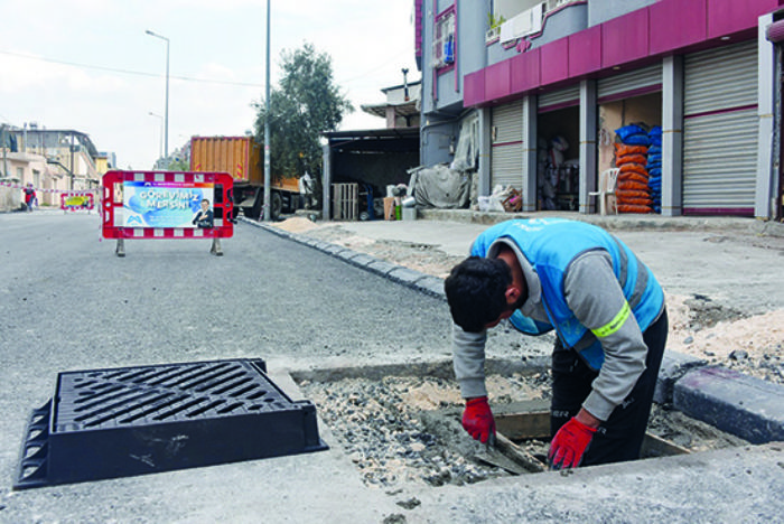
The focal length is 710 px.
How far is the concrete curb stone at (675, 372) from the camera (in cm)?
375.4
